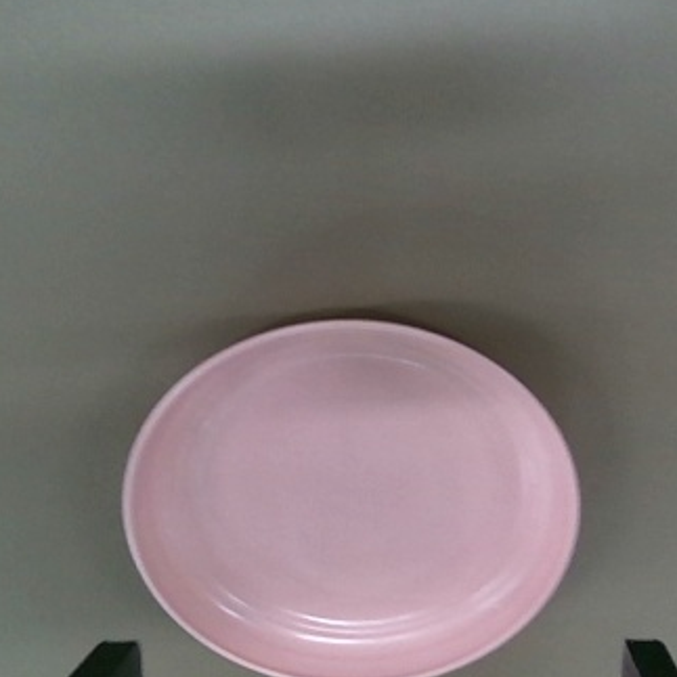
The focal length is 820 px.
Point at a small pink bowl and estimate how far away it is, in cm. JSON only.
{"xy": [353, 497], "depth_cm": 37.4}
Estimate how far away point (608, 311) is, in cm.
34.3
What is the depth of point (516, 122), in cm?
30.6
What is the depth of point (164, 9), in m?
0.282
